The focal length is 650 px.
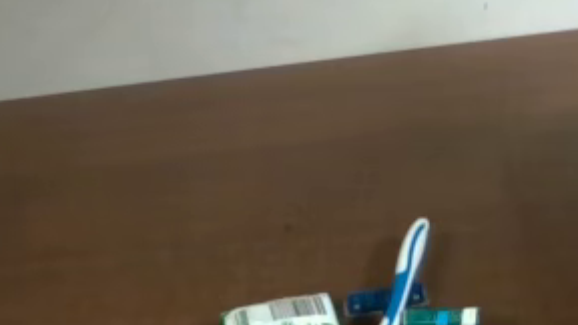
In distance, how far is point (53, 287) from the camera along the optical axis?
0.39 metres

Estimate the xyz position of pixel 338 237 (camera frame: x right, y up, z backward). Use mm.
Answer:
(30, -45, -395)

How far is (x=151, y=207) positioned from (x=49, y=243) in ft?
0.23

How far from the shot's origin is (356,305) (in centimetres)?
33.8

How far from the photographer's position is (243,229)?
41.4cm

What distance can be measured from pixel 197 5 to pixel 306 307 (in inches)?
14.60

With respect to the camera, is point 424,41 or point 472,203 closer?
point 472,203

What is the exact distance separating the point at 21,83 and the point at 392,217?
1.377ft

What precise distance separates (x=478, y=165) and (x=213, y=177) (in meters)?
0.18

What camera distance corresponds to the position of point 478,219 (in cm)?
39.1

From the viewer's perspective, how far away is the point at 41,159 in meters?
0.53

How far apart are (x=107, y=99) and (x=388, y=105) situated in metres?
0.27

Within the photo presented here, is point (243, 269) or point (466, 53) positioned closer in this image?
point (243, 269)

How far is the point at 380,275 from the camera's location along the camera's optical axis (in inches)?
14.26

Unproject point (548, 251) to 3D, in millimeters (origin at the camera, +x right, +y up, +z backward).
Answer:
(143, -49, -359)

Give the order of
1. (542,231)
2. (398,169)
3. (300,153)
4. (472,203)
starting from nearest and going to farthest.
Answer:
(542,231), (472,203), (398,169), (300,153)

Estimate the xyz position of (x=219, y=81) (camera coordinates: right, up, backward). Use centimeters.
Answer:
(-6.5, 7.7, -61.4)

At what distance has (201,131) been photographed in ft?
1.76

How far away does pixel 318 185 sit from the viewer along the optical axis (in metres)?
0.44

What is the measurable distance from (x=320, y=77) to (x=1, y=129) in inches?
11.67

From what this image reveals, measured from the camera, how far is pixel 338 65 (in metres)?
0.61

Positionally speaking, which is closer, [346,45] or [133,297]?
[133,297]

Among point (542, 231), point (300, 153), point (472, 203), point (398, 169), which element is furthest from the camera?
point (300, 153)
